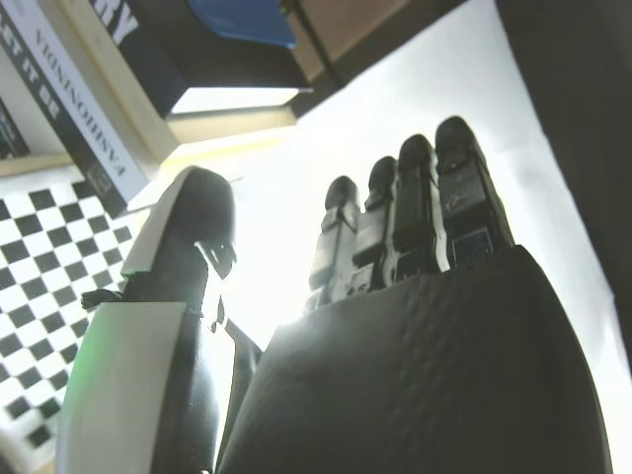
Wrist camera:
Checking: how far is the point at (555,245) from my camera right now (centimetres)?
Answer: Approx. 42.0 centimetres.
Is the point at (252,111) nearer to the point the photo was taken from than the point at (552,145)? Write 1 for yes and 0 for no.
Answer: 1
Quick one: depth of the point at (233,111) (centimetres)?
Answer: Approx. 26.1 centimetres.
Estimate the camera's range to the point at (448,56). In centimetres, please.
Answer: Approx. 38.1 centimetres.
